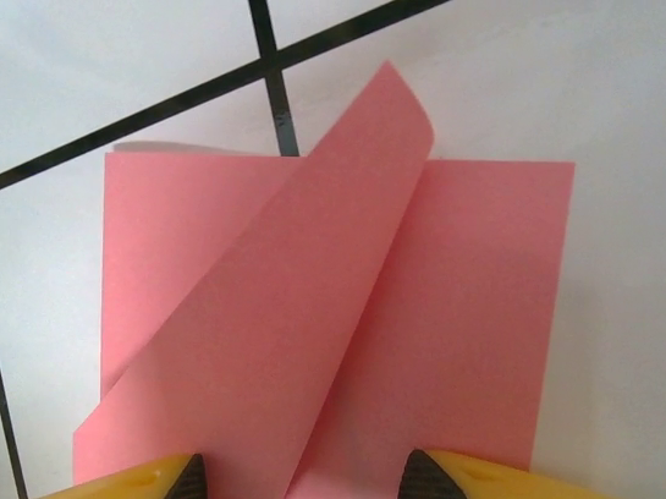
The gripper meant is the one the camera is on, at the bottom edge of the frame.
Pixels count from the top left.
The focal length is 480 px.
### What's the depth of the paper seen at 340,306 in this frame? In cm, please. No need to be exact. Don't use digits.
nine centimetres

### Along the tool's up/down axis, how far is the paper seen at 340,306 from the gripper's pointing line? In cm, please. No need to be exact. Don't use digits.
up three centimetres

